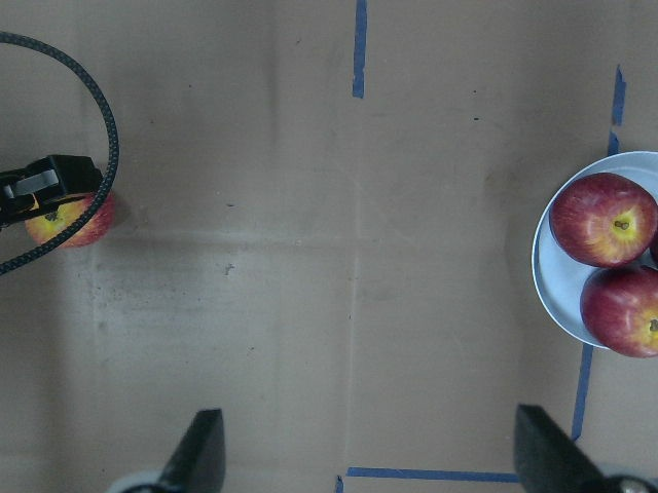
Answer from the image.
pixel [615, 331] z-depth: 40.5 cm
viewer distance to pixel [316, 304]: 46.2 cm
estimated depth of pixel [358, 200]: 44.6 cm
3D distance between pixel [316, 304] and pixel [615, 331]: 26.4 cm
Euclidean pixel [358, 200]–pixel [9, 109]: 33.2 cm
lens-to-pixel [140, 444] distance: 48.6 cm
